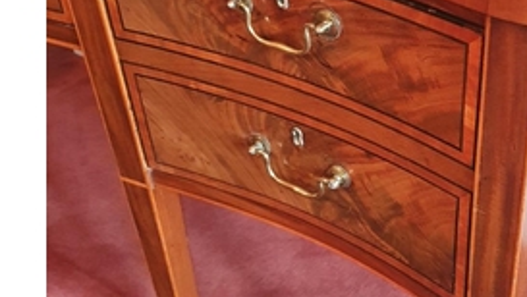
The distance of the top drawer at (294,29) from the bottom drawer at (307,176) is about 0.165 m.
The bottom drawer at (307,176) lies at roughly 1.195 m from the camera.
A straight line from the spot at pixel (458,151) to the spot at pixel (375,91) would be 0.093 m long.
